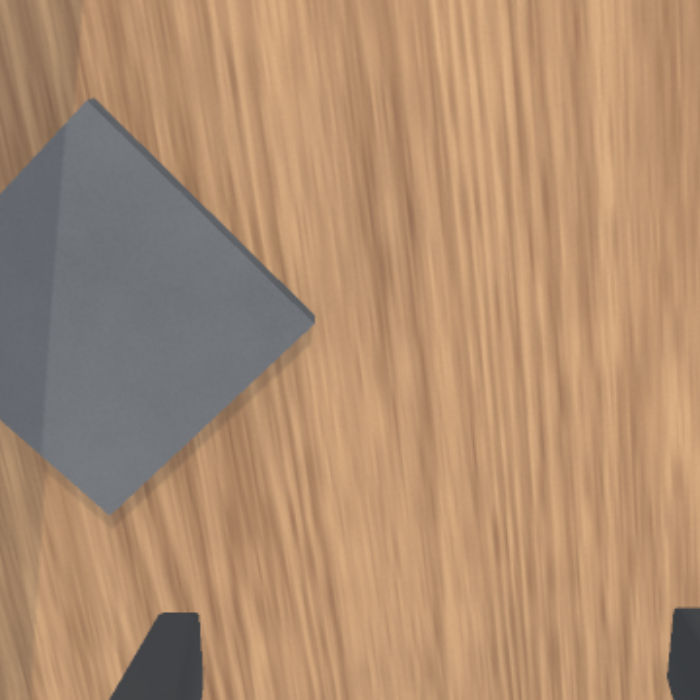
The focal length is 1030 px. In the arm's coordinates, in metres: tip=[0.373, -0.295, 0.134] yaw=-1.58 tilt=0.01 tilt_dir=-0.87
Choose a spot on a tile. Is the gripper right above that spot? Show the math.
Tile: at (102, 310)
Spot straight below the gripper: (375, 324)
Offset right in the picture ≈ -0.060 m
Offset up in the picture ≈ 0.006 m
Picture right, in the arm's axes = (cos(yaw), sin(yaw)) = (cos(-1.58), sin(-1.58)) = (-0.009, -1.000)
Picture up, in the arm's axes = (-sin(yaw), cos(yaw)) = (1.000, -0.009)
Move = offset right × picture right + offset up × picture up = -0.060 × (-0.009, -1.000) + 0.006 × (1.000, -0.009) = (0.007, 0.060) m
New position = tip + move = (0.373, -0.295) + (0.007, 0.060) = (0.380, -0.235) m
Length of the move = √(0.007² + 0.060²) = 0.060 m
Lined up (within 0.02 m)? 0.060 ≥ 0.02, so no
